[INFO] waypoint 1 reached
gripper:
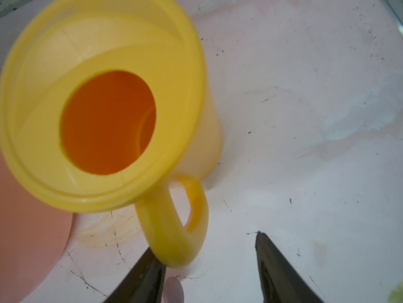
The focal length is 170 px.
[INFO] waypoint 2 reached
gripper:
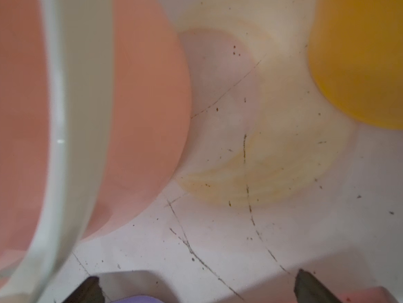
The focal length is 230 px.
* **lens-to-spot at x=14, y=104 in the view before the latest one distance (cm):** 7.6
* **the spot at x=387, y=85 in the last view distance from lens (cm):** 9.4
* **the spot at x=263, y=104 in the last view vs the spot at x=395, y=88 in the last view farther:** spot at x=263, y=104 in the last view
